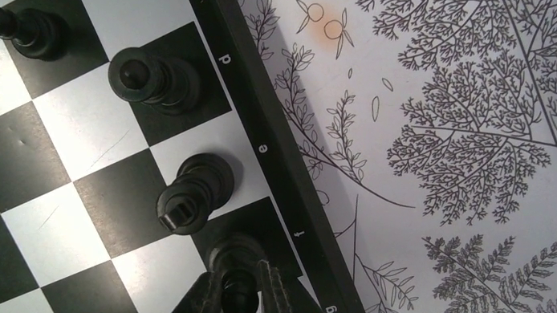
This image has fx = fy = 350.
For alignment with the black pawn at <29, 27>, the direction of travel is left.
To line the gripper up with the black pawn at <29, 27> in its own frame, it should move 0.068 m to the left and 0.065 m up.
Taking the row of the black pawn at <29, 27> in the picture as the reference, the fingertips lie below it.
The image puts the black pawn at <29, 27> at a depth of 0.105 m.
